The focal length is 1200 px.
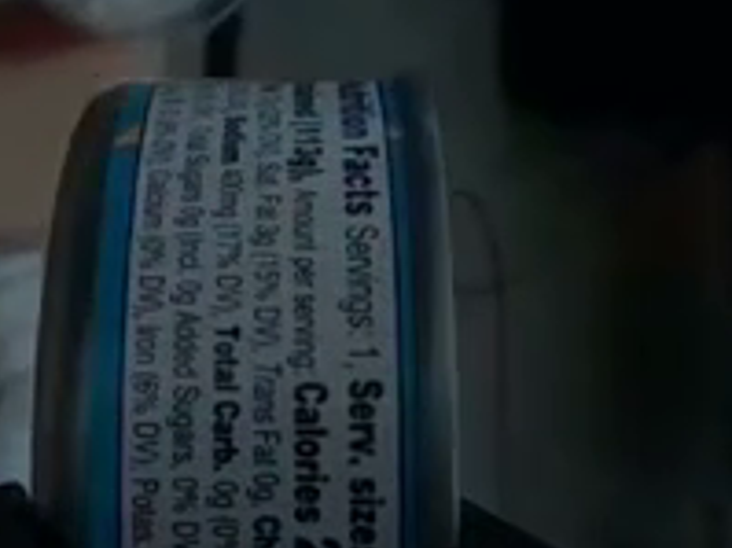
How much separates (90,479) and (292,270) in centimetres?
2.3

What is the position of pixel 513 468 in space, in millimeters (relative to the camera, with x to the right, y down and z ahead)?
(258, 361, 2292)

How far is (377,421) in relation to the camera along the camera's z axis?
0.091m

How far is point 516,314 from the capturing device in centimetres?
231.3

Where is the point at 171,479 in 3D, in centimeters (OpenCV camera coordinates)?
(-1.5, 1.6, 8.9)

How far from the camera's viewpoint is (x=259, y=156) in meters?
0.103

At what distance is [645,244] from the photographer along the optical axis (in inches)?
106.04

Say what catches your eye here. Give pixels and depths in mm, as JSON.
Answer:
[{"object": "blue-labelled tin", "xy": [237, 461], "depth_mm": 90}]

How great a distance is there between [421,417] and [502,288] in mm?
2183

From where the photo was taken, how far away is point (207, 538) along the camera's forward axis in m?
0.089

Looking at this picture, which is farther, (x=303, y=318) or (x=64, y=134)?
(x=64, y=134)

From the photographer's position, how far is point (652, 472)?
8.836 feet

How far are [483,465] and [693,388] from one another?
0.654 m

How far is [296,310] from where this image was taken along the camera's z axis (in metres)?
0.094

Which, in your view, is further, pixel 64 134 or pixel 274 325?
pixel 64 134

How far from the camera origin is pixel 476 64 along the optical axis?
220.6 centimetres

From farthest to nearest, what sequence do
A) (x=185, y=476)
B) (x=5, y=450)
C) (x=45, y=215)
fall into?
(x=45, y=215)
(x=5, y=450)
(x=185, y=476)

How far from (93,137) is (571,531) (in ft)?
8.121
